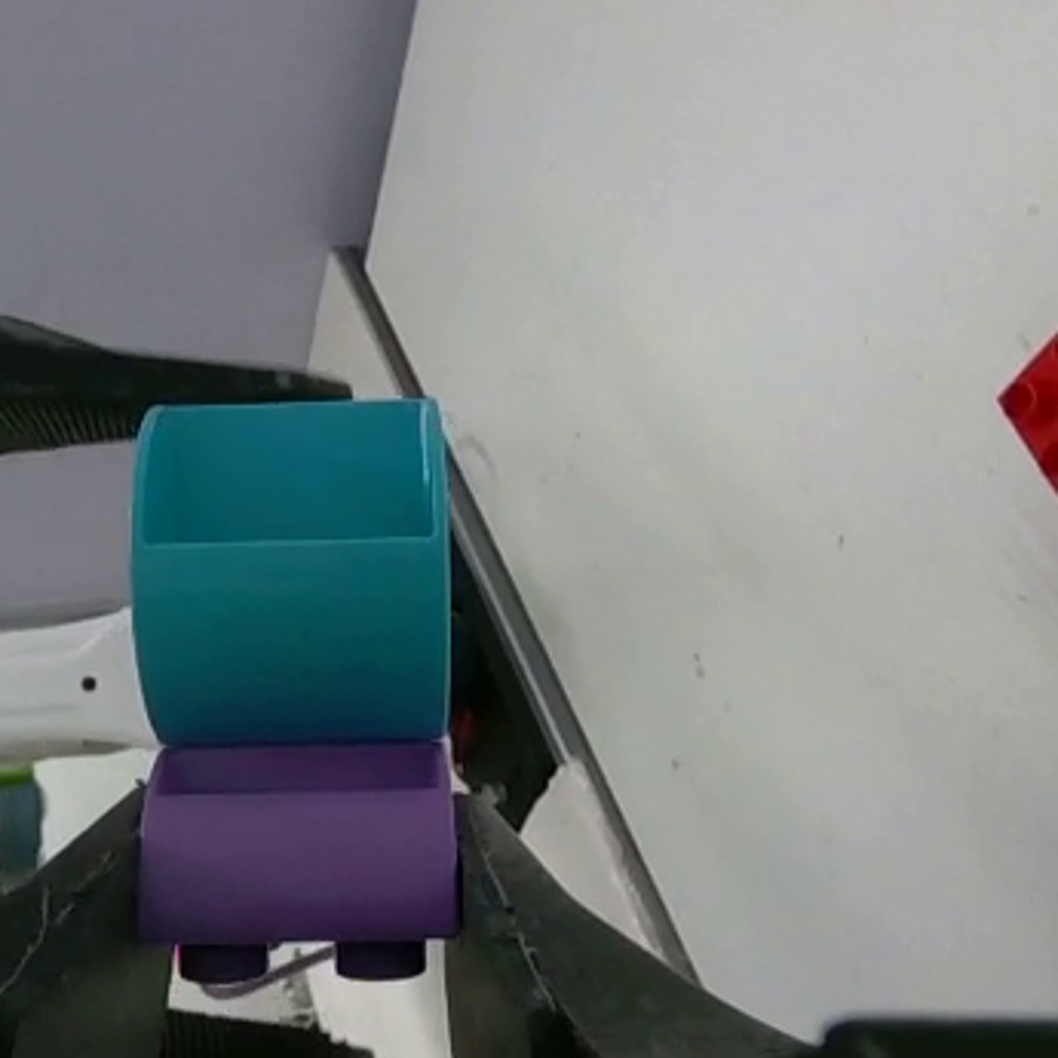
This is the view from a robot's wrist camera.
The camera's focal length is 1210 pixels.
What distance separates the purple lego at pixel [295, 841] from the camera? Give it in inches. 4.7 in
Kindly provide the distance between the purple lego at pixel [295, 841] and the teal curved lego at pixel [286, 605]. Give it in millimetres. 23 mm
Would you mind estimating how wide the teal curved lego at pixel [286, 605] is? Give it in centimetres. 3.1 cm
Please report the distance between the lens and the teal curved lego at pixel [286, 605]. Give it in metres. 0.119 m
